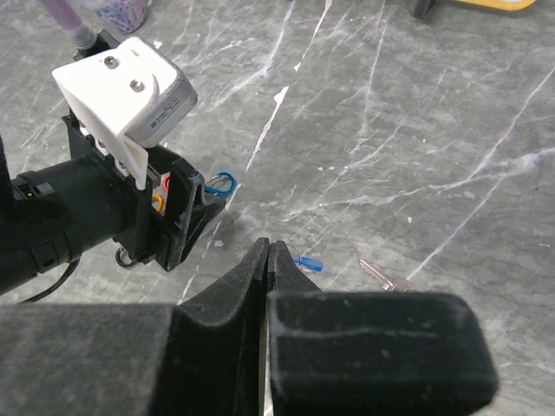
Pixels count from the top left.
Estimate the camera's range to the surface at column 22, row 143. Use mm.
421 millimeters
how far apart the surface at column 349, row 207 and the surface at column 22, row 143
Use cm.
40.8 centimeters
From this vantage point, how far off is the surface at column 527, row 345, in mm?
257 millimeters
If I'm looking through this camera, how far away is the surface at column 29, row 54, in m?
0.457 meters
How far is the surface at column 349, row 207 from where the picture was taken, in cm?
31.2 centimeters
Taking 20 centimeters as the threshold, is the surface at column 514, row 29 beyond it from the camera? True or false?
true
